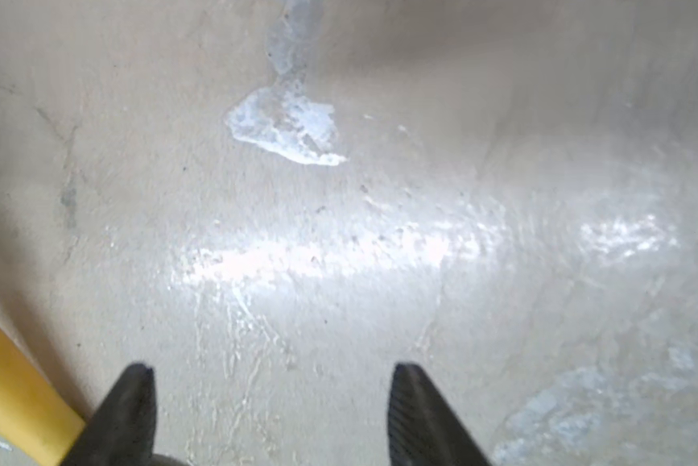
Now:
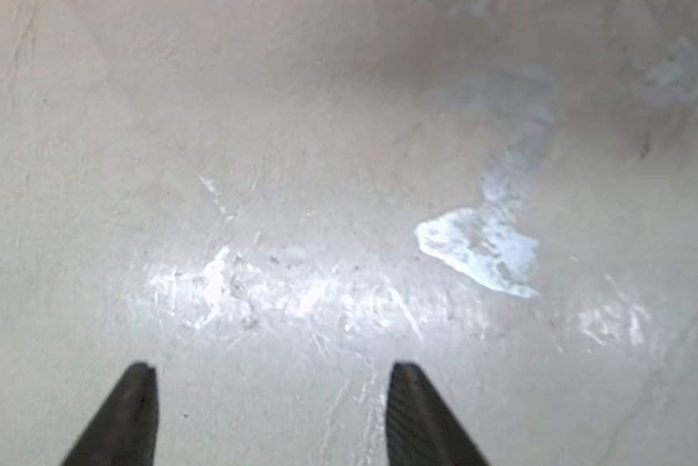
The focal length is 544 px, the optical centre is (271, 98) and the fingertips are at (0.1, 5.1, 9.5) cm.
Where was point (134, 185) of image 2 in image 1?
out of view
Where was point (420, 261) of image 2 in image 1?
[237, 149]
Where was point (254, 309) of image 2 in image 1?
[111, 229]
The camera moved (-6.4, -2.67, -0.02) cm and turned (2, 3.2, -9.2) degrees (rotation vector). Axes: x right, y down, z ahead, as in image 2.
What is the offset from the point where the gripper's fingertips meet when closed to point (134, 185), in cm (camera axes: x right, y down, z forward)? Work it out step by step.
Same point in image 1: out of view, so can't triangulate
Depth ~ 18.1 cm
Right of the camera ~ -4.6 cm
Down from the camera ~ 2.7 cm
Offset = (right, down, depth) - fingertips = (-4.6, 2.7, 18.1) - (0.1, 5.1, 9.5) = (-4.7, -2.4, 8.6) cm
Would closing now pinch that exact spot? no
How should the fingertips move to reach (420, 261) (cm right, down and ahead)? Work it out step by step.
Same point in image 1: (237, 149)
Lens distortion: small
With the camera's turn undone = (237, 149) rotated by (-2, -3.2, 9.2) degrees = (197, 160)
Shift in x = 197 - 420 = -223 px
Pixels from centre = 197 - 271 = -74 px
Depth = (focal length * move right - pixels from centre * move ahead) / shift = (544 * (-6.4) - (-74) * (-0.02)) / (-223) = (-3481.6 - 1.48) / (-223) = -3483.08 / (-223) = 15.6 cm
Right of the camera ~ 4.3 cm
Down from the camera ~ 4.4 cm
Offset = (right, down, depth) - fingertips = (4.3, 4.4, 15.6) - (0.1, 5.1, 9.5) = (4.2, -0.7, 6.1) cm
Would closing now pinch that exact spot? no
